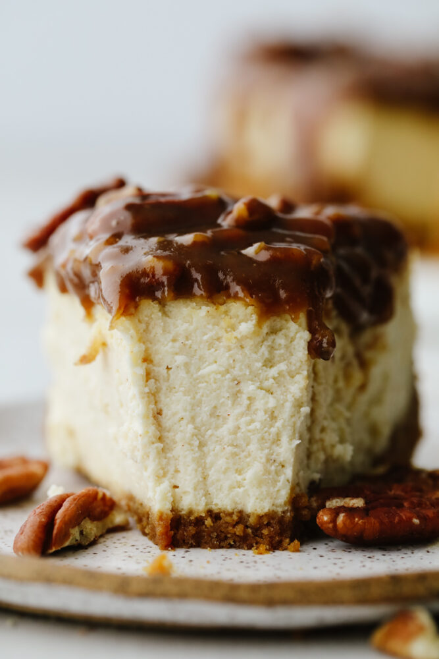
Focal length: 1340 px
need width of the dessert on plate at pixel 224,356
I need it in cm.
Around 8 cm
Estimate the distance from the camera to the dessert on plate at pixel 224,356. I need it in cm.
Around 29 cm
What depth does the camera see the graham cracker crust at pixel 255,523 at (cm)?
Around 29 cm
